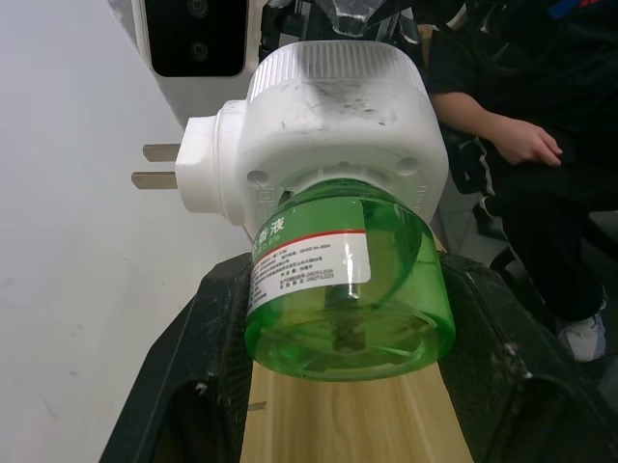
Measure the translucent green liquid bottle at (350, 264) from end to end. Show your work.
True size ~ 4.3 cm
Opposite edges: (350, 180), (350, 380)
Size in the image = 380 - 180 = 200 px
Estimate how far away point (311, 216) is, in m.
0.072
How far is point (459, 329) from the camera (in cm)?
7.2
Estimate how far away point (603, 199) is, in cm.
83.3
